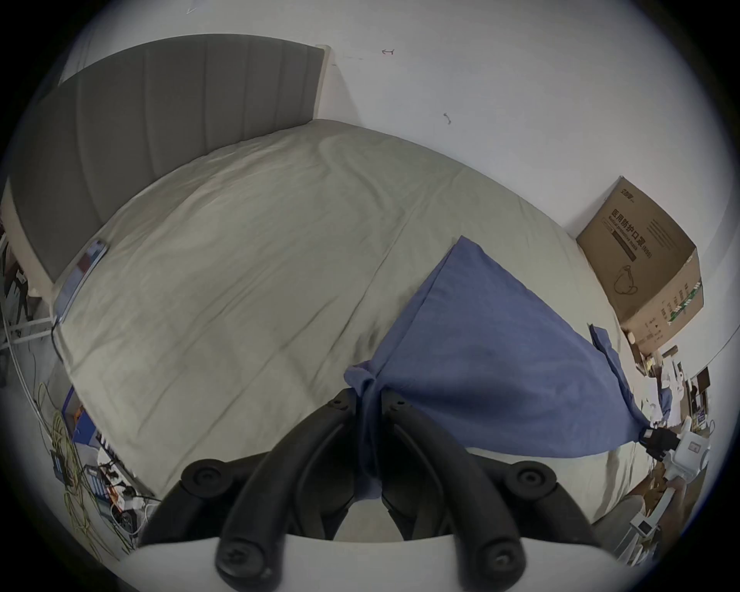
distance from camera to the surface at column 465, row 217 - 431 mm
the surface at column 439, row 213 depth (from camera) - 405 mm
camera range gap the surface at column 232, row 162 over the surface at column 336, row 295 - 134 mm
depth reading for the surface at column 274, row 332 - 188 mm
